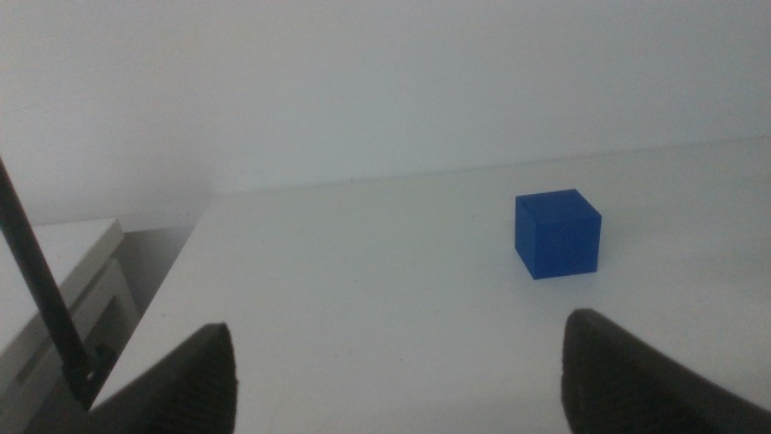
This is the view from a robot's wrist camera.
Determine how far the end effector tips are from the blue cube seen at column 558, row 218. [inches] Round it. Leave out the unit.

13

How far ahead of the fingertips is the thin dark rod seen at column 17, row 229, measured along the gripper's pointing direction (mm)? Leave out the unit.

281

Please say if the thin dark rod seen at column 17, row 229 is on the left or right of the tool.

left

